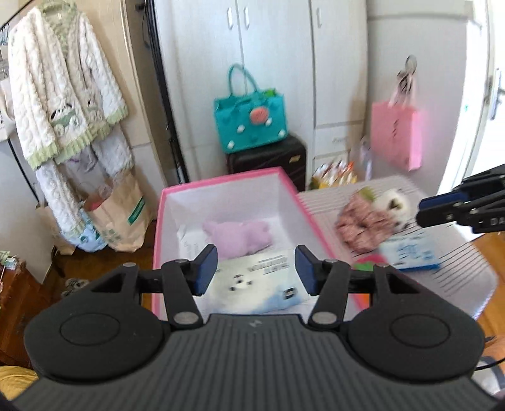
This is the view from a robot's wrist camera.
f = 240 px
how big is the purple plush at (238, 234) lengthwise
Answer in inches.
I'd say 3.9 inches.
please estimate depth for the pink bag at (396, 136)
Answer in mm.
Estimated at 918 millimetres.
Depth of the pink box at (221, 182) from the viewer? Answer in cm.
39.2 centimetres.
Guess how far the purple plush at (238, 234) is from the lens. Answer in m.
About 0.383 metres from the camera.
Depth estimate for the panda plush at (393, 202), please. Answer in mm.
About 369 millimetres.
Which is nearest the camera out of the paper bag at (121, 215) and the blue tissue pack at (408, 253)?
I'd say the blue tissue pack.
